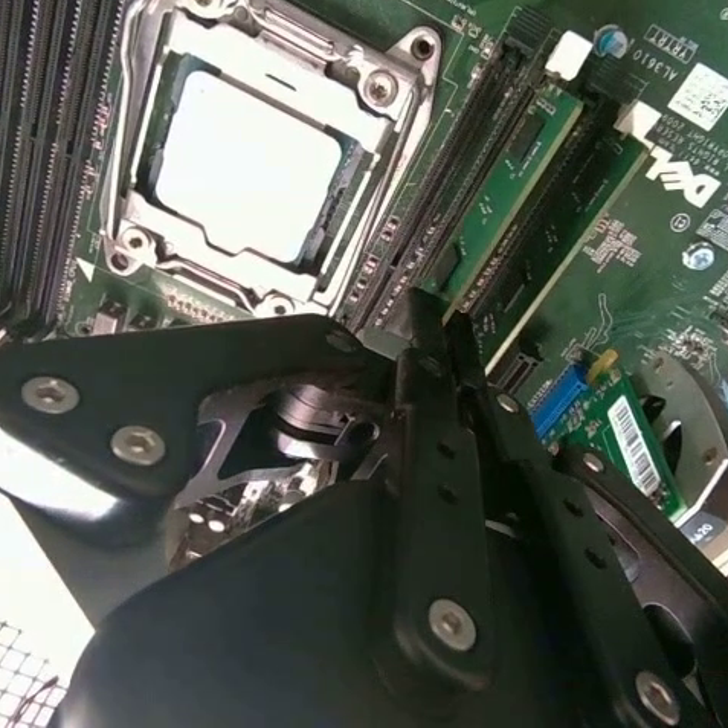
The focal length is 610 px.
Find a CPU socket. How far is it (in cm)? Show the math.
Position in the image: (273, 141)
Edge pixels: (133, 130), (398, 182)
Size in pixels = sqrt((398 - 133)^2 + (182 - 130)^2) = 270 px
Physical size: about 7.2 cm
Depth = focal length * physical size / size in pixels = 610 * 7.2 / 270 = 16.3 cm
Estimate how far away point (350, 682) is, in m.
0.061
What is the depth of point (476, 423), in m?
0.124
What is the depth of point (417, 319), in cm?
14.8
